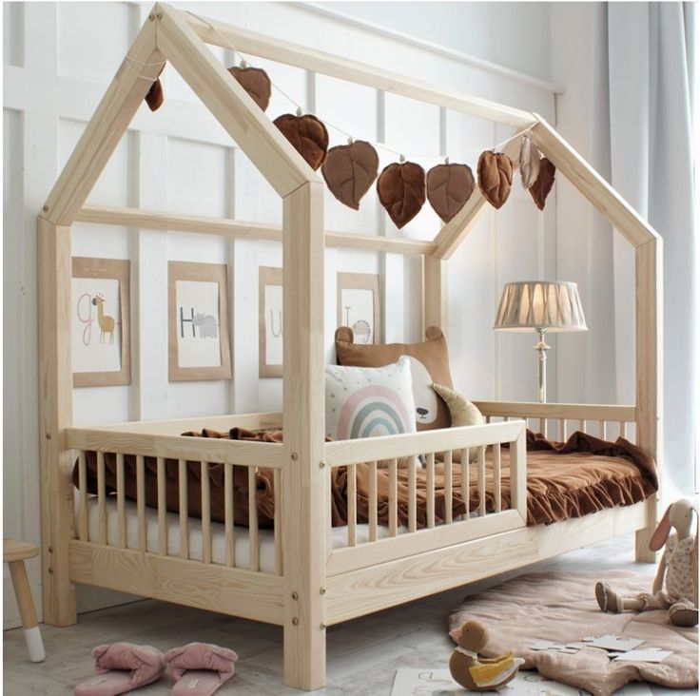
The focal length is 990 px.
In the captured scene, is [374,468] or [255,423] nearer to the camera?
[374,468]

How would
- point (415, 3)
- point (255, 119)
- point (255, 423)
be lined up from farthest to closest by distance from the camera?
point (415, 3) → point (255, 423) → point (255, 119)

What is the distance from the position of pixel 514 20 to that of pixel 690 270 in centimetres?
132

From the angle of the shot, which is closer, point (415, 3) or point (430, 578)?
point (430, 578)

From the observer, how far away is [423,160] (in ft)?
12.2

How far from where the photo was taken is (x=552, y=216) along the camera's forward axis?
445cm

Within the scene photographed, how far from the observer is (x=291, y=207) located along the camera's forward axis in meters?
2.05

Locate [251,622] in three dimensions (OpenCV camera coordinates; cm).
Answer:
(-26, 72, 260)

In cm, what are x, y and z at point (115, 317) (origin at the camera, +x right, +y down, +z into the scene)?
(-66, -9, 279)

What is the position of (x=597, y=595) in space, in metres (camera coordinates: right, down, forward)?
(0.64, 0.64, 2.57)

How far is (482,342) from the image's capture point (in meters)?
4.03

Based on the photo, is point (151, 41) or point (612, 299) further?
point (612, 299)

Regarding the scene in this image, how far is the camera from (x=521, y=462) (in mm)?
2613

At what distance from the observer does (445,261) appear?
3762 millimetres

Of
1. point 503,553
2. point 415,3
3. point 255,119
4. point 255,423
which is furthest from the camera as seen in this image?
point 415,3

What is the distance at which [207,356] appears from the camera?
300cm

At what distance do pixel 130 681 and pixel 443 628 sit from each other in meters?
0.82

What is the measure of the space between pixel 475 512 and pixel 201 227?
3.75 ft

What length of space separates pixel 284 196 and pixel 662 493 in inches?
80.3

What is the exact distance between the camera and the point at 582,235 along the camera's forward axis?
4.40m

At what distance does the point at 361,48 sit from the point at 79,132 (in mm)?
1231

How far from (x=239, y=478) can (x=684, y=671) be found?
1.03 m

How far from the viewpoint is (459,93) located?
285cm
